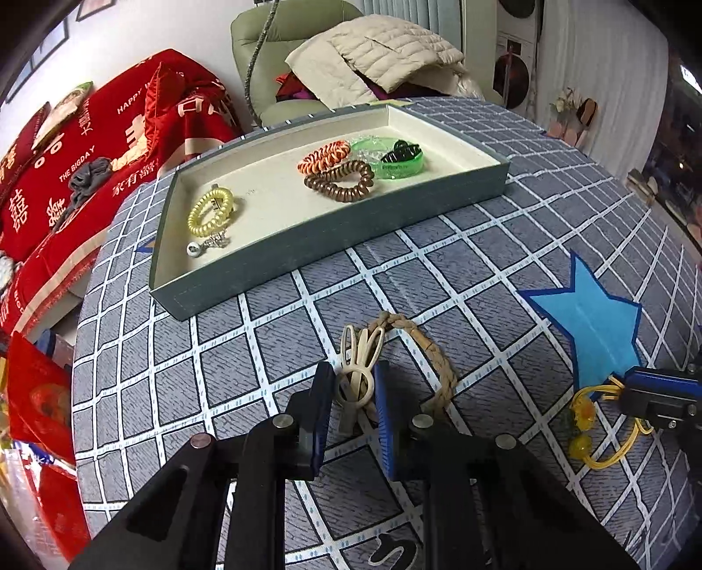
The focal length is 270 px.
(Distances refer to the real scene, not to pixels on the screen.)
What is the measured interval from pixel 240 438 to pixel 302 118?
45.4cm

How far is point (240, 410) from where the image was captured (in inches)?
4.84

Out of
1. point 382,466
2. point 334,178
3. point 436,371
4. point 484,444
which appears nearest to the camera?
point 484,444

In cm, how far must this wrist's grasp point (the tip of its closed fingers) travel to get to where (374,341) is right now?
1.9

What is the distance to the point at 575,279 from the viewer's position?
5.88 inches

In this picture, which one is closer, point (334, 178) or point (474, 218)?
point (474, 218)

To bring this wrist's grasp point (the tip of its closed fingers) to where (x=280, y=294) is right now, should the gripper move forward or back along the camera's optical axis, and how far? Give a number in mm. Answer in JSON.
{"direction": "forward", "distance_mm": 33}

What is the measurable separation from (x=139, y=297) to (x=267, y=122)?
2.194 feet

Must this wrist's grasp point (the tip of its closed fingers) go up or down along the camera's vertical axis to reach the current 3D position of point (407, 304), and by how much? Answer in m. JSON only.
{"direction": "up", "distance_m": 0.032}

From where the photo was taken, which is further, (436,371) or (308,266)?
(308,266)

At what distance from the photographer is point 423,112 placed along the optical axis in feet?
1.167

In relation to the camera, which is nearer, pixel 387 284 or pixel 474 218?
pixel 387 284

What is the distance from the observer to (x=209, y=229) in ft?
0.649

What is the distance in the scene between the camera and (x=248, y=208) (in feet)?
0.720

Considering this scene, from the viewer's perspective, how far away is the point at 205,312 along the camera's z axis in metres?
0.161

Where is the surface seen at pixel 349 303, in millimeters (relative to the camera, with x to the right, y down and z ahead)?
(-3, 2, 155)

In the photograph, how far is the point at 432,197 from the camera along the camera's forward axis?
17.6 centimetres

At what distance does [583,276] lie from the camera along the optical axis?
150mm

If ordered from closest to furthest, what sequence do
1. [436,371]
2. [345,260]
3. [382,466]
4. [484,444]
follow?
[484,444] → [382,466] → [436,371] → [345,260]

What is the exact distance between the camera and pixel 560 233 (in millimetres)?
177

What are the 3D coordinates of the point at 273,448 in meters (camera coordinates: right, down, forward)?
(-0.023, 0.042, 0.066)

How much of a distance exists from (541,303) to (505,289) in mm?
27

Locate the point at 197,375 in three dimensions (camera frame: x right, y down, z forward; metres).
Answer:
(-0.092, 0.044, 0.135)

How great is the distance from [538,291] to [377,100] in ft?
2.060

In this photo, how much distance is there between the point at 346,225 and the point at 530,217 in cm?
16.0

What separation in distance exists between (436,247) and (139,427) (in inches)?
9.04

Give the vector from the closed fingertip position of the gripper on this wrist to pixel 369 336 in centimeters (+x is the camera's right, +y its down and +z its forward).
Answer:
(0.8, -1.6, 0.8)
